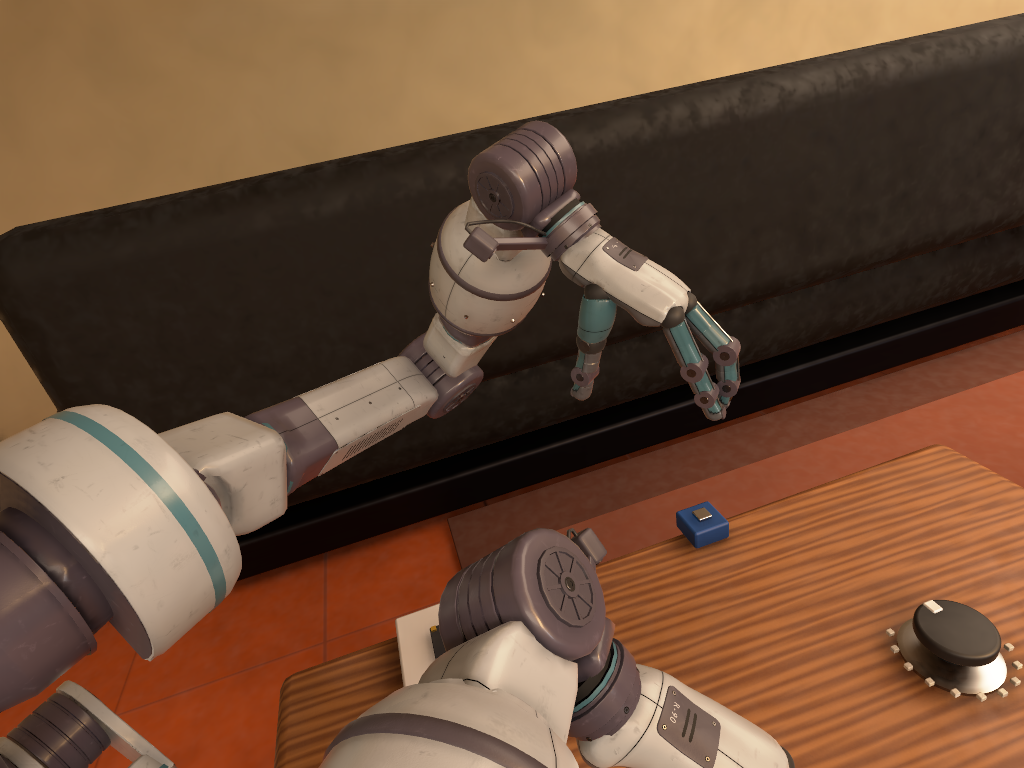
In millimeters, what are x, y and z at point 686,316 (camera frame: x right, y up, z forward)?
(163, 63, 545)

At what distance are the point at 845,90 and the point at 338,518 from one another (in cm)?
208.9

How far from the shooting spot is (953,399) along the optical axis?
2.204 m

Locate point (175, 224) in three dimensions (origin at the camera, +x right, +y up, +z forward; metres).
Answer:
(-0.801, 0.379, 1.383)

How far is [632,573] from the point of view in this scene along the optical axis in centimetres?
75.8

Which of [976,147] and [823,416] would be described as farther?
[823,416]

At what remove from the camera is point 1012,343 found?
8.150ft

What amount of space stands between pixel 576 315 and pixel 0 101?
2547 millimetres

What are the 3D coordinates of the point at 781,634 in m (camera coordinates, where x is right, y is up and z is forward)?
(0.300, -0.279, 0.647)

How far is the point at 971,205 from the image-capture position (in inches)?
78.98

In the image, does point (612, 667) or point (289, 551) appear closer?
point (612, 667)

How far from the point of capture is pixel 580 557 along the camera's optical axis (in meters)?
0.381

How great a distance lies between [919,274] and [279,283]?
236.3 centimetres

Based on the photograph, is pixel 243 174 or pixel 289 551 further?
pixel 243 174

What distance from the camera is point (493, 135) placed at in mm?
1537

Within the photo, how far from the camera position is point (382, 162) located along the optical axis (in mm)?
1483

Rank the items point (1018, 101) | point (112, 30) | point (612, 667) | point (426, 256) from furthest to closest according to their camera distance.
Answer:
point (112, 30)
point (1018, 101)
point (426, 256)
point (612, 667)

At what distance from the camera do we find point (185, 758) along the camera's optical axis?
150.3cm

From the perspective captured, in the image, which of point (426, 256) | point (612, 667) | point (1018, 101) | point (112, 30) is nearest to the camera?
point (612, 667)

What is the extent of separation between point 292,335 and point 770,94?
149.8 cm

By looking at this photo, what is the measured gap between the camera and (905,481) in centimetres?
81.8

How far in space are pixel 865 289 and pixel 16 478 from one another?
256.3 cm

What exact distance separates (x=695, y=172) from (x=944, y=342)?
63.64 inches
